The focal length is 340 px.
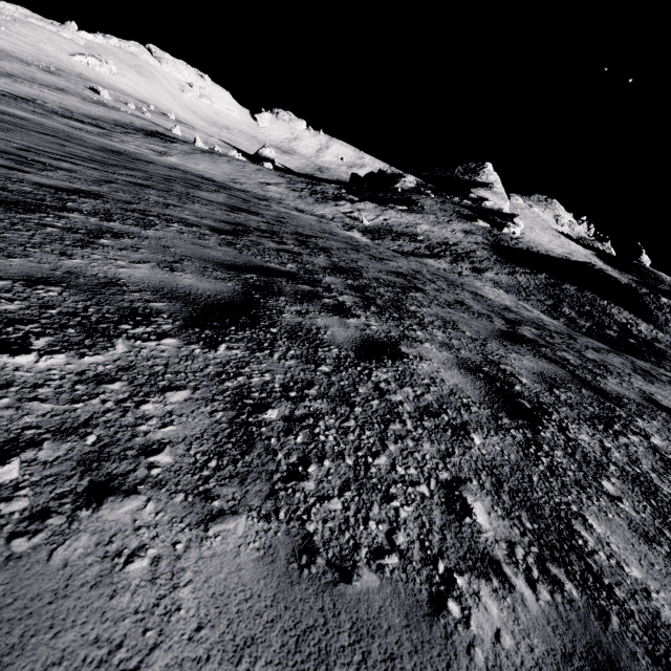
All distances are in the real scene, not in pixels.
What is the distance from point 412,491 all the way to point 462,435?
65cm

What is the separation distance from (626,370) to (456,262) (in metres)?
18.3

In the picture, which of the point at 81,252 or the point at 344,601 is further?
the point at 81,252

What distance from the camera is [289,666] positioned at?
0.64 metres

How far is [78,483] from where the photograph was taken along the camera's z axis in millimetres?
833

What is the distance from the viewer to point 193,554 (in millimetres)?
759

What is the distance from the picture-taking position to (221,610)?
678 mm

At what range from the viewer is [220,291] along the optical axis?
2.64m

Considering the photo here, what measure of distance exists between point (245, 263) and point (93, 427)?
3.18 meters

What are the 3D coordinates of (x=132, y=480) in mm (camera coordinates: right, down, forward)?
(-539, 385, 891)

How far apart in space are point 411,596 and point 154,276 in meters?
2.47

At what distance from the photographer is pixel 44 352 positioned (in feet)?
4.10

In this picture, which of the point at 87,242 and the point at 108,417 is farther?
the point at 87,242

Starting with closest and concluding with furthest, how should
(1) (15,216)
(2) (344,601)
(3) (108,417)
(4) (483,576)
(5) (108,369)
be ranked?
(2) (344,601) < (4) (483,576) < (3) (108,417) < (5) (108,369) < (1) (15,216)

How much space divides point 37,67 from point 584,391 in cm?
8855

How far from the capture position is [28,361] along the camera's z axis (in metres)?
1.18

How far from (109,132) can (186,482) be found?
115ft

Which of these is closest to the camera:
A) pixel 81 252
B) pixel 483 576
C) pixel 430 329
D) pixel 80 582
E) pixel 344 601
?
pixel 80 582

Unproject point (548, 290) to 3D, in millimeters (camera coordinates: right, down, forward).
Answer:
(14378, -3003, 22609)

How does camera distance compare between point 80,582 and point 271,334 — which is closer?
point 80,582

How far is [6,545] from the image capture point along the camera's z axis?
2.16ft

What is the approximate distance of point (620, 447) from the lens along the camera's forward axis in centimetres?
236

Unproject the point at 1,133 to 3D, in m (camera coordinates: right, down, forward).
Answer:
(-8.21, -4.96, 8.25)
